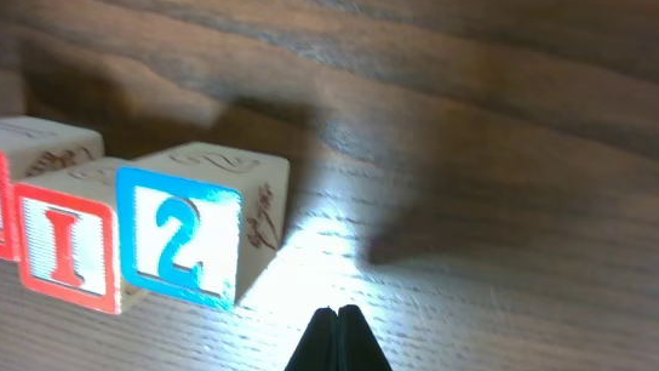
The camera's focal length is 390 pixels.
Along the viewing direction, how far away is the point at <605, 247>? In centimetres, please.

about 9.4 cm

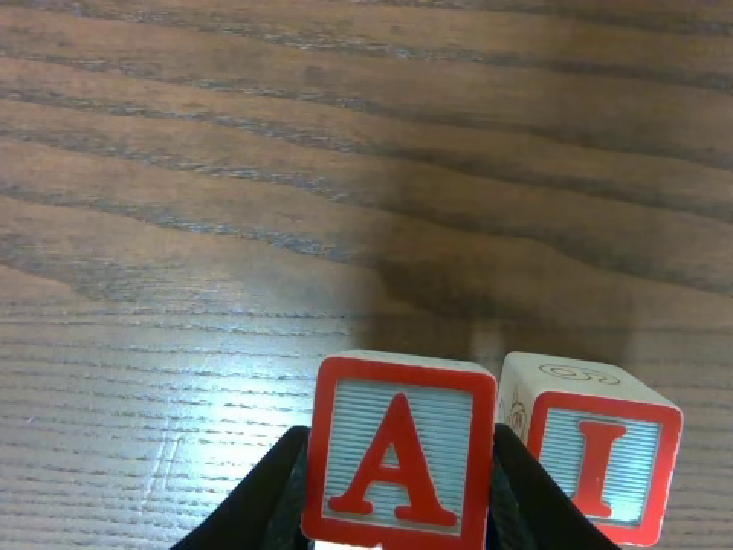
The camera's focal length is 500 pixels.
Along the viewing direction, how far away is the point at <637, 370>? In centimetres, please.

about 12.2 cm

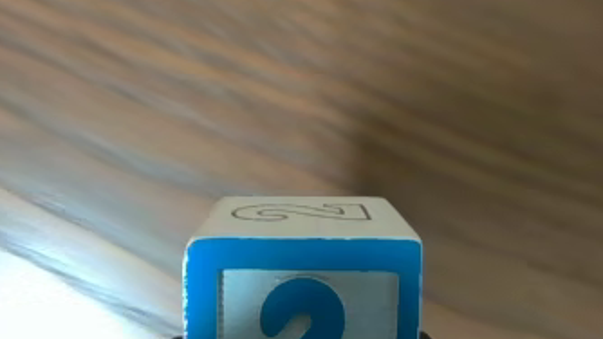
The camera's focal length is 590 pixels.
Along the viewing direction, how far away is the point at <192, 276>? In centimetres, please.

about 7.7 cm

